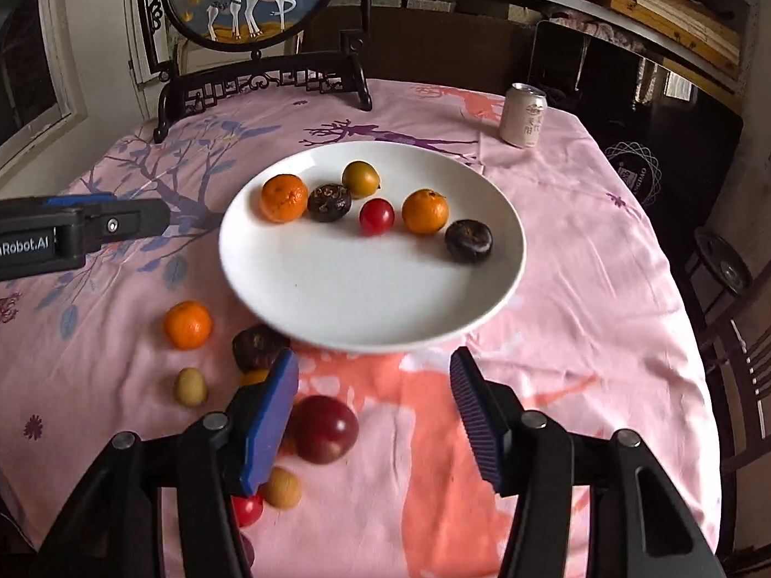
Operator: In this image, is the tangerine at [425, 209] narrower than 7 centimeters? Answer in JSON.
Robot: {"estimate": true}
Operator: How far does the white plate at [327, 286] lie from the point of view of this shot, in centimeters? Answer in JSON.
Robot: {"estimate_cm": 25.9}
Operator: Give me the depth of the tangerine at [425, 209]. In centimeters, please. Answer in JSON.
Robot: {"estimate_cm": 27.8}
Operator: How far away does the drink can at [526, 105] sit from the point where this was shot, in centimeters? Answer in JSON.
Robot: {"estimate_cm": 40.6}
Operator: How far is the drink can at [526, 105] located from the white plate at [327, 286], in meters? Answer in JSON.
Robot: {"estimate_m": 0.380}
